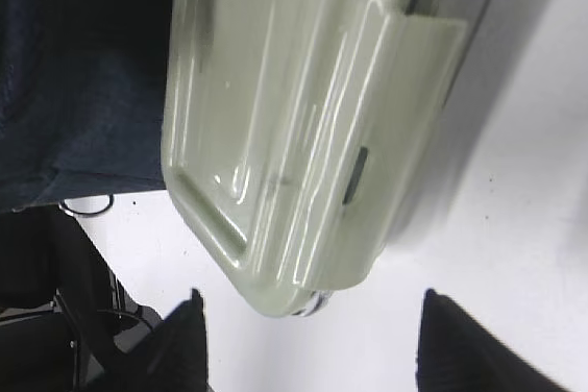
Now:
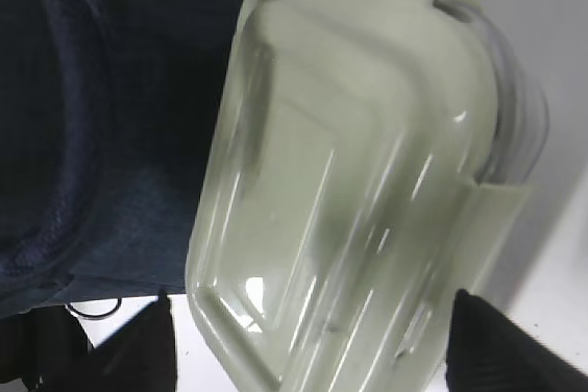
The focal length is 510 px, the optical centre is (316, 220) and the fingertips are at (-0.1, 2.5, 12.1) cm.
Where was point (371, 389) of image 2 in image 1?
[326, 236]
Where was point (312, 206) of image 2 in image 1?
[261, 65]
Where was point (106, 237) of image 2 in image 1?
[83, 127]
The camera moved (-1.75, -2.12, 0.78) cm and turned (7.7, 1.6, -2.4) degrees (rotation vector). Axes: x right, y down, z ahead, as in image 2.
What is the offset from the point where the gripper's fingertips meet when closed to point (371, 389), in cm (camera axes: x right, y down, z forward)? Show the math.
In image 1: (326, 236)
Lens distortion: small
With the camera's turn undone = (326, 236) rotated by (-7.7, -1.6, 2.4) degrees = (310, 305)
Parallax in y = 305 - 389 = -84 px
Pixels from centre = 305 - 220 = 85 px
Depth = (focal length * move down - pixels from centre * move ahead) / parallax = (510 * (-2.12) - 85 * 0.78) / (-84) = (-1081.2 - 66.3) / (-84) = -1147.5 / (-84) = 13.7 cm
Right of the camera = (x - centre x) * depth / focal length = (371 - 316) * 13.7 / 510 = 1.5 cm
Down from the camera = (y - centre y) * depth / focal length = (389 - 220) * 13.7 / 510 = 4.5 cm
From the fingertips = (right, down, depth) - fingertips = (1.5, 4.5, 13.7) - (-0.1, 2.5, 12.1) = (1.6, 2.0, 1.6) cm
Would closing now pinch that exact spot? no
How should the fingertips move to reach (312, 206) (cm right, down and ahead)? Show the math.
In image 1: (261, 65)
Lens distortion: small
With the camera's turn undone = (261, 65) rotated by (-7.7, -1.6, 2.4) degrees = (253, 135)
Parallax in y = 135 - 206 = -71 px
Pixels from centre = 135 - 220 = -85 px
Depth = (focal length * move down - pixels from centre * move ahead) / parallax = (510 * (-2.12) - (-85) * 0.78) / (-71) = (-1081.2 - (-66.3)) / (-71) = -1014.9 / (-71) = 14.3 cm
Right of the camera = (x - centre x) * depth / focal length = (312 - 316) * 14.3 / 510 = -0.1 cm
Down from the camera = (y - centre y) * depth / focal length = (206 - 220) * 14.3 / 510 = -0.4 cm
From the fingertips = (right, down, depth) - fingertips = (-0.1, -0.4, 14.3) - (-0.1, 2.5, 12.1) = (0.0, -2.9, 2.2) cm
Would closing now pinch that exact spot? no
